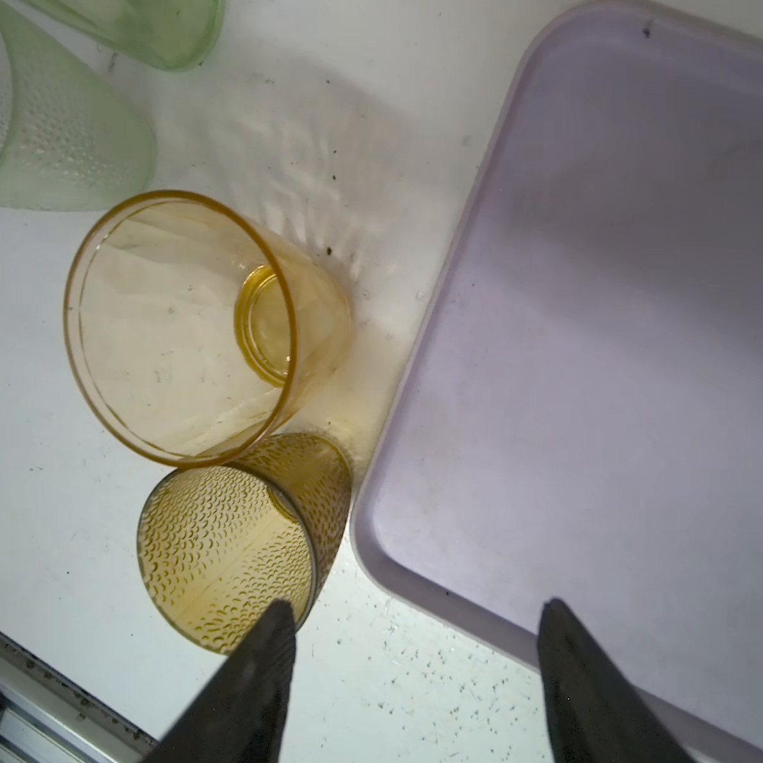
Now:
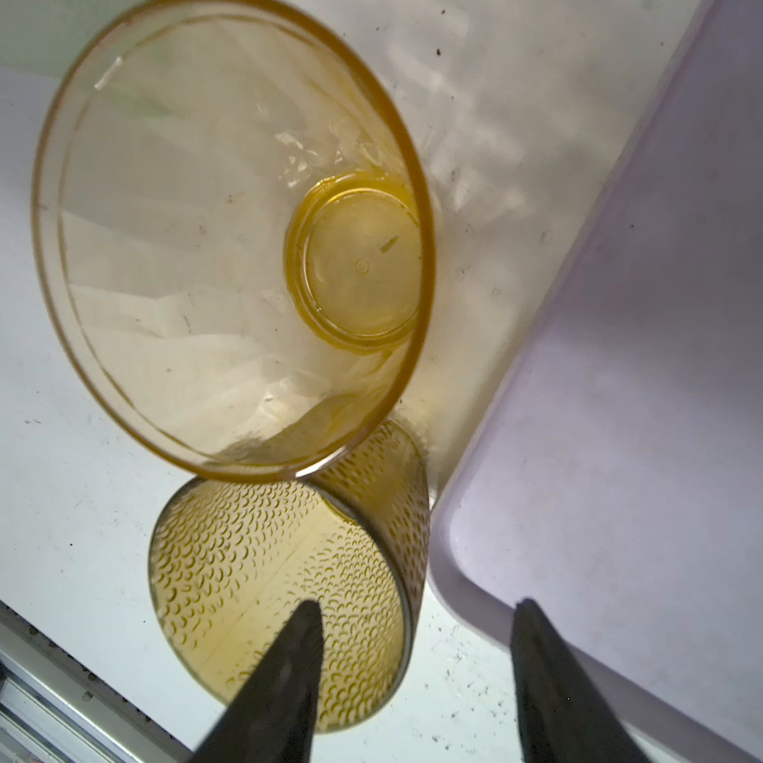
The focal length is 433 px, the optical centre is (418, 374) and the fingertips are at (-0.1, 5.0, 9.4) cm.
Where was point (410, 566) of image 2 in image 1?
[318, 529]
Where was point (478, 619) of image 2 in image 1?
[402, 590]
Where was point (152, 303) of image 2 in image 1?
[138, 361]
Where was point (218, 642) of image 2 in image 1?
[190, 603]
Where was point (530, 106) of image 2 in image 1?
[398, 207]
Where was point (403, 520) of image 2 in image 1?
[313, 493]
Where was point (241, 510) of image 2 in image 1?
[206, 512]
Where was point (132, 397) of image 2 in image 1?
[125, 421]
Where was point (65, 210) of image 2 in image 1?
[82, 308]
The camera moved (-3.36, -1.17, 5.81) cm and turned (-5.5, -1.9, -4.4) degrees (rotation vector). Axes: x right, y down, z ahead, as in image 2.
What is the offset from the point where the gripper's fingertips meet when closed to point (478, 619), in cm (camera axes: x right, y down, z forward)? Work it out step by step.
Same point in image 1: (402, 590)
Lens distortion: small
Corrected for the turn = (402, 590) rotated by (5.5, 1.9, 4.4) degrees = (402, 539)
Parallax in y = 539 - 619 = -80 px
Pixels from centre = 539 - 374 = 165 px
Depth = (focal length * move down - pixels from centre * move ahead) / parallax = (433 * (-1.17) - 165 * 5.81) / (-80) = (-506.61 - 958.65) / (-80) = -1465.26 / (-80) = 18.3 cm
Right of the camera ~ 2.6 cm
Down from the camera ~ 9.7 cm
Offset = (right, down, depth) - fingertips = (2.6, 9.7, 18.3) - (-0.1, 5.0, 9.4) = (2.7, 4.7, 8.9) cm
Would closing now pinch that exact spot? no
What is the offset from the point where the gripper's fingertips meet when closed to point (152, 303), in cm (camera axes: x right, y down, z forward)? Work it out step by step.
Same point in image 1: (138, 361)
Lens distortion: small
Corrected for the turn = (138, 361) rotated by (5.5, 1.9, 4.4) degrees = (159, 299)
Parallax in x = 159 - 152 = 7 px, too small to triangulate
Depth ~ 11.1 cm
Right of the camera = (x - centre x) * depth / focal length = (152 - 418) * 11.1 / 433 = -6.8 cm
Down from the camera = (y - centre y) * depth / focal length = (303 - 374) * 11.1 / 433 = -1.8 cm
Offset = (right, down, depth) - fingertips = (-6.8, -1.8, 11.1) - (-0.1, 5.0, 9.4) = (-6.7, -6.8, 1.7) cm
Would closing now pinch that exact spot? no
